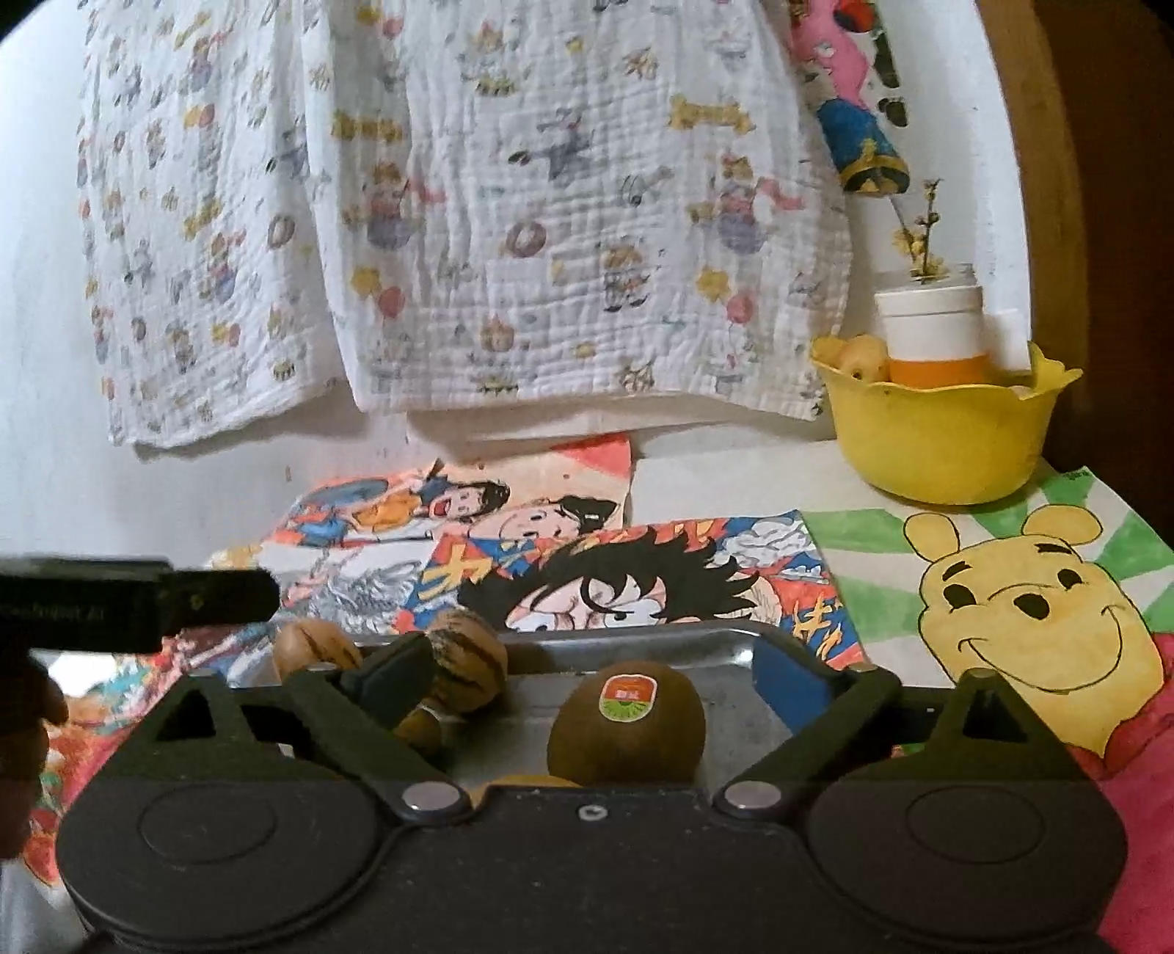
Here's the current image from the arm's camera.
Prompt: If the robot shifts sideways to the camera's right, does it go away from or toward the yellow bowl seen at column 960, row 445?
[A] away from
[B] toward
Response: B

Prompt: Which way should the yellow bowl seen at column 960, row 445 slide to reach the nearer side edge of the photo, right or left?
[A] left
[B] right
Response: B

